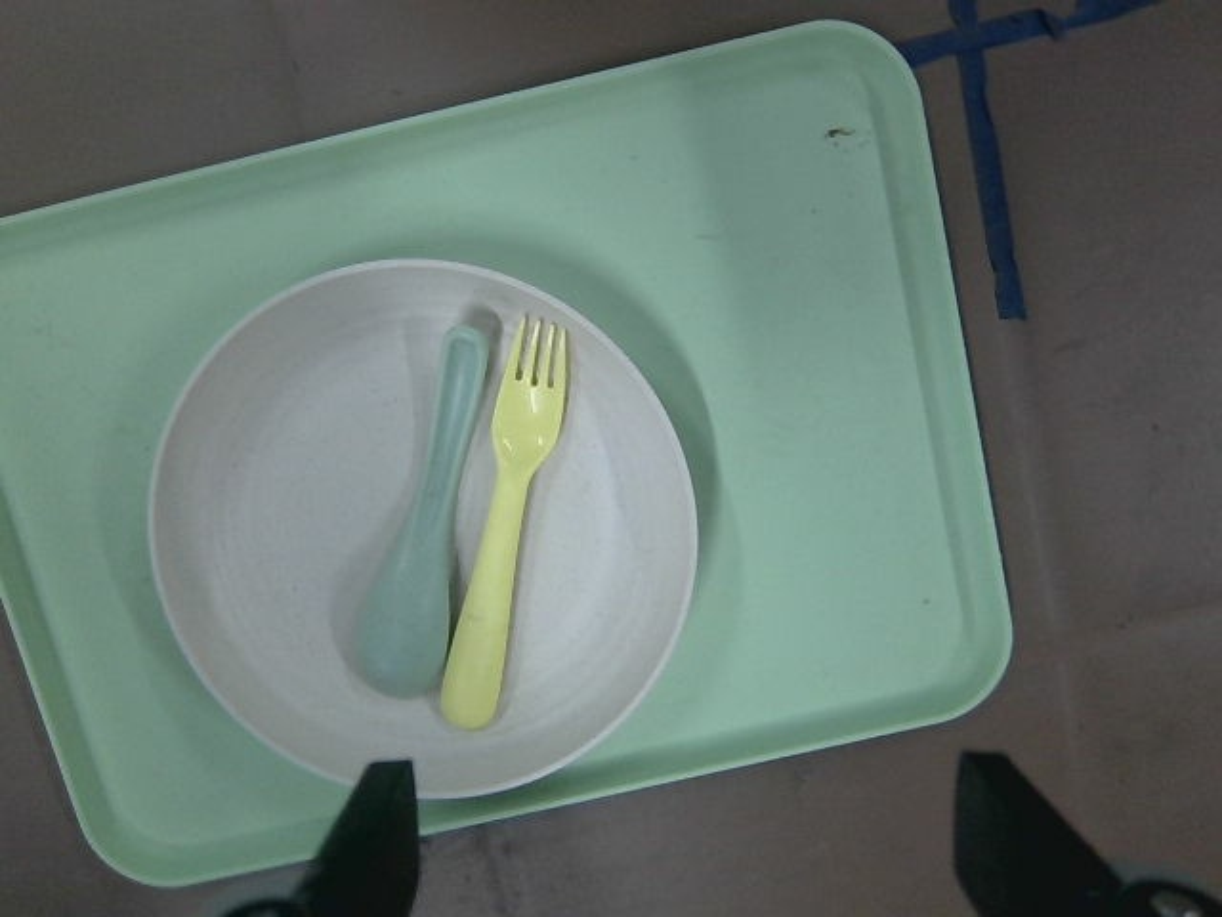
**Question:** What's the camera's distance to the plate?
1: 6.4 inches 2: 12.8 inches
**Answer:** 2

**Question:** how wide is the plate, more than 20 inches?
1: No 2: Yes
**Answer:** 1

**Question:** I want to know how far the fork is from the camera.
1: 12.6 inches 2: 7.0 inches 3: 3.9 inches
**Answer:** 1

